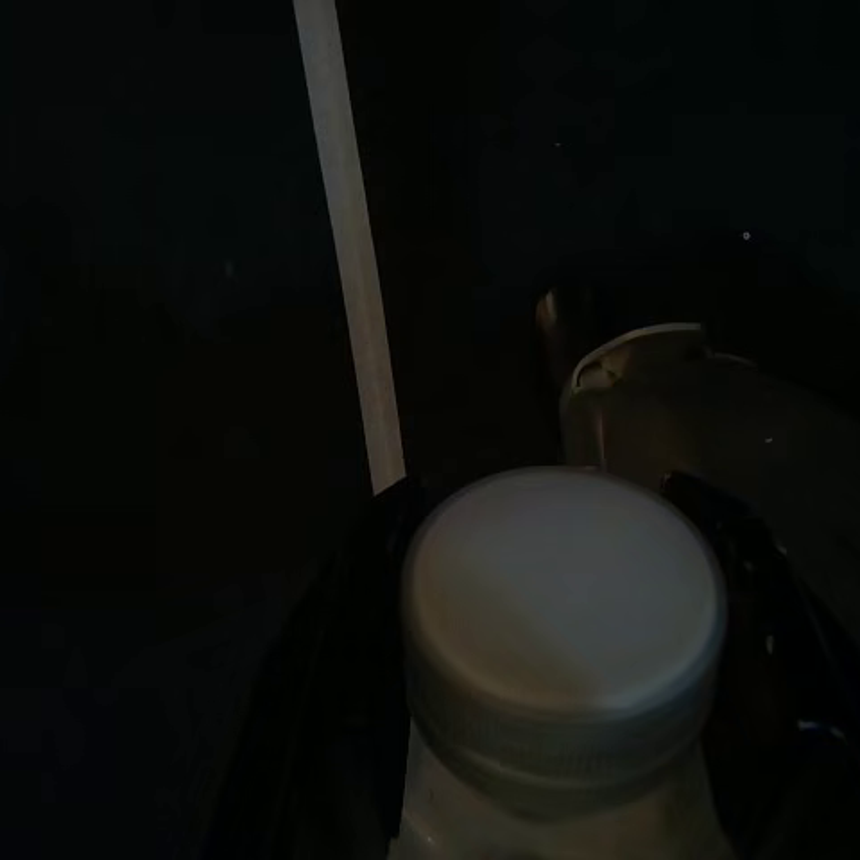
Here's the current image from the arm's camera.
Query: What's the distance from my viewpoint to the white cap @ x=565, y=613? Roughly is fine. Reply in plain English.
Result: The white cap @ x=565, y=613 appears at a camera distance of 0.07 m.
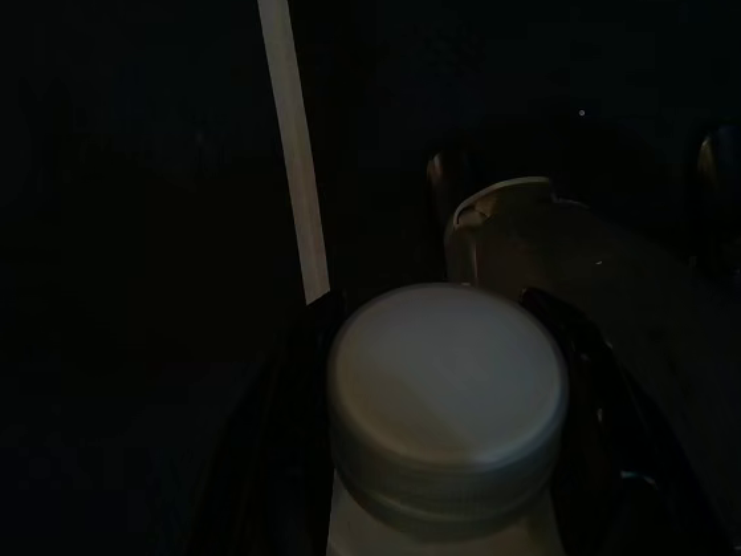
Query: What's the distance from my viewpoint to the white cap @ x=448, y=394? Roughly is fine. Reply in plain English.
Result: The white cap @ x=448, y=394 appears at a camera distance of 0.07 m.
